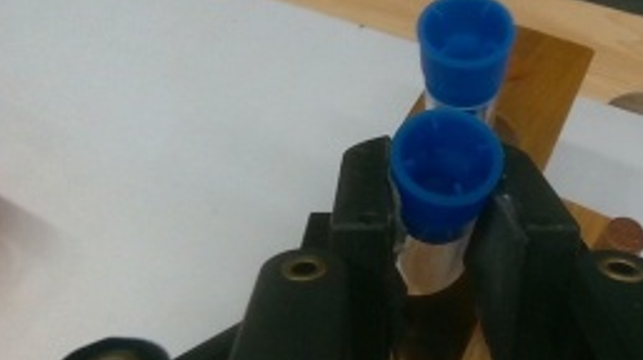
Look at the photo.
[request] open gripper how much for the blue cap seen at (446, 146) (inches)?
[reply] 0.5 inches
[request] Let me know the depth of the blue cap seen at (446, 146). I need it in inches.
[reply] 2.8 inches
